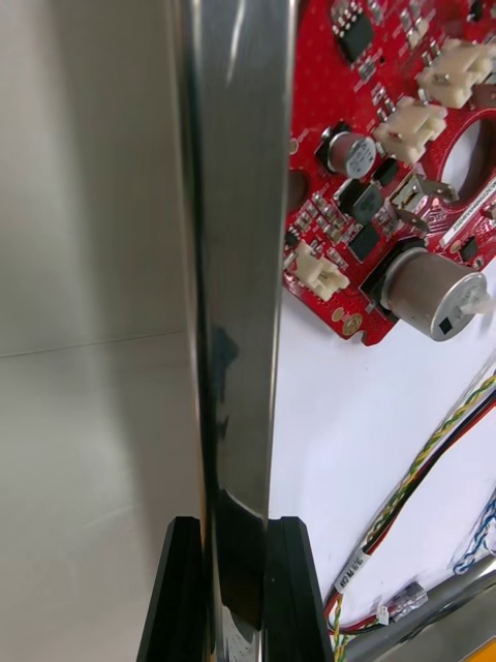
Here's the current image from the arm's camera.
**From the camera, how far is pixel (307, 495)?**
168 millimetres

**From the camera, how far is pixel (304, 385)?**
136 millimetres

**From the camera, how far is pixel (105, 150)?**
77 millimetres

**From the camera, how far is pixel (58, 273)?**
84 millimetres

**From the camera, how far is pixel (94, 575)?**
129 millimetres

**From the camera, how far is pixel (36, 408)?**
95 millimetres

